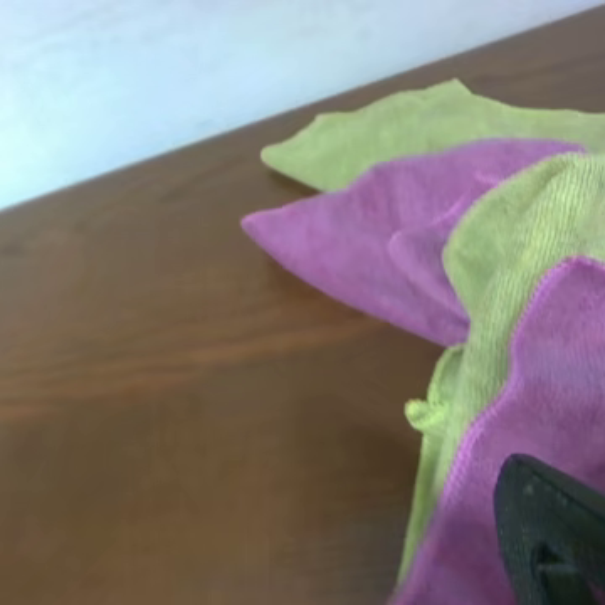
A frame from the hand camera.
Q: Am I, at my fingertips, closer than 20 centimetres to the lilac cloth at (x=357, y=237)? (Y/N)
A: N
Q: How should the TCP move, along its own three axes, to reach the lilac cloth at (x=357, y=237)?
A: right: 8.2 centimetres, down: 3.6 centimetres, forward: 25.8 centimetres
